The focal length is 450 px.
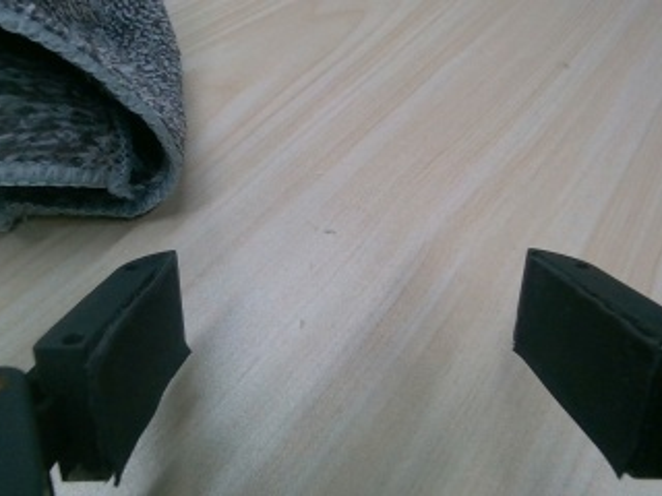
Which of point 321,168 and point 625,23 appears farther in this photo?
point 625,23

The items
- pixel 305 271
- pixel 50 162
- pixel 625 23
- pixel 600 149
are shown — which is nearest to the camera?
pixel 50 162

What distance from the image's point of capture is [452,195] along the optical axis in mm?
157

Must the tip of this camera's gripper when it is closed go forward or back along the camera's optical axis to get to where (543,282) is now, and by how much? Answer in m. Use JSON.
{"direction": "back", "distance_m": 0.024}

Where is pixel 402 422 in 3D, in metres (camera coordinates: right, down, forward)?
(0.018, 0.044, 0.114)

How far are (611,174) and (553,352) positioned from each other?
0.389ft

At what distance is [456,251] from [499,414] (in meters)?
0.050

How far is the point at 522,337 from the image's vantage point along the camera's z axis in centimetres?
9.8

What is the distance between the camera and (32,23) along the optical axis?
0.298ft

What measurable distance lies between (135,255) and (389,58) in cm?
13.4

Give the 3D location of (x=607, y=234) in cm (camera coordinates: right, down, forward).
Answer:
(9.5, -0.5, 15.9)

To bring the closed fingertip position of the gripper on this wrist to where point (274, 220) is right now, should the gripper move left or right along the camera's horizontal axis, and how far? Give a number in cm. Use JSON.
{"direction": "left", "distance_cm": 2.1}

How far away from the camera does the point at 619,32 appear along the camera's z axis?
0.762ft

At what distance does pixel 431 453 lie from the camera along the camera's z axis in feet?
0.366

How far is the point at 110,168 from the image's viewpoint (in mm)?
115

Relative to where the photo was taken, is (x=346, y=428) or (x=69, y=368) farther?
(x=346, y=428)

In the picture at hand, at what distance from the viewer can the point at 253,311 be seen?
0.405ft

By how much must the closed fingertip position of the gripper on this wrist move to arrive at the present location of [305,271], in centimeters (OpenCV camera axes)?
(-1.1, -0.1, 1.9)

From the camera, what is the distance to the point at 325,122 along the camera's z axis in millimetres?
166

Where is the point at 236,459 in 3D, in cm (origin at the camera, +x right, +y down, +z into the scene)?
(-2.2, 4.9, 10.3)

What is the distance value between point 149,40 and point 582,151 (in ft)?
0.537

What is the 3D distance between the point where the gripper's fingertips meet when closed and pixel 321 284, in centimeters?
1.9

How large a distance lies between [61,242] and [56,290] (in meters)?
0.015

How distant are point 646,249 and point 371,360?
108mm

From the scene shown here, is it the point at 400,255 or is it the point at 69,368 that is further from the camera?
the point at 400,255

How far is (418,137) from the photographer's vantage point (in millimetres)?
170

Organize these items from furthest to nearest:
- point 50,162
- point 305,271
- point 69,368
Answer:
point 305,271
point 50,162
point 69,368
